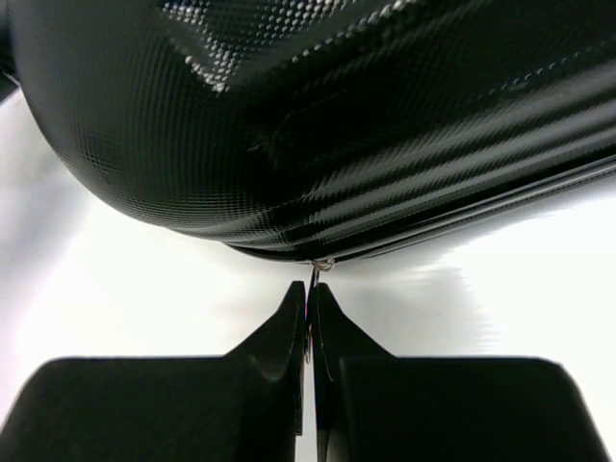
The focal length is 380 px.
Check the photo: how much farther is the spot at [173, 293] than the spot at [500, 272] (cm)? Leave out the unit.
7.4
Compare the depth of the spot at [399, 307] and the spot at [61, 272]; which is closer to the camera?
spot at [399, 307]
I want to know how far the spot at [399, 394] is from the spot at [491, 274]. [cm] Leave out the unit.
22.5
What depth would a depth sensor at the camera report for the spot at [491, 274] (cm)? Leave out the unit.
23.3
